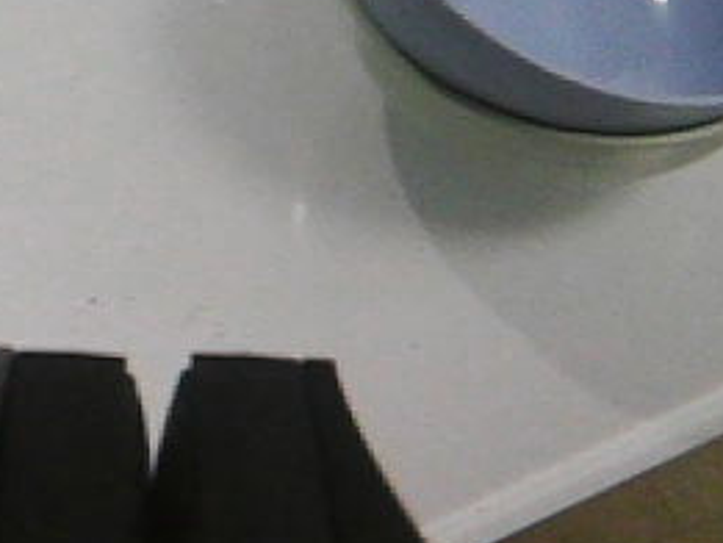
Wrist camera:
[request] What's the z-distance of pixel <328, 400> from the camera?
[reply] Roughly 11.1 centimetres from the viewpoint.
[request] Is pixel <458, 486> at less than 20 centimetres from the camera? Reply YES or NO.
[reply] NO
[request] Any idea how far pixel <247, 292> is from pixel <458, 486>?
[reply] That's roughly 7.3 centimetres.
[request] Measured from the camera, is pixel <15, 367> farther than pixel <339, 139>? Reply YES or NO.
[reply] NO
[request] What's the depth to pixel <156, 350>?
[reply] About 35.6 centimetres.
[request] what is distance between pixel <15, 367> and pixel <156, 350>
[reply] 24.8 centimetres or so.
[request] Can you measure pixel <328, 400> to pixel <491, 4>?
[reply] Approximately 30.1 centimetres.
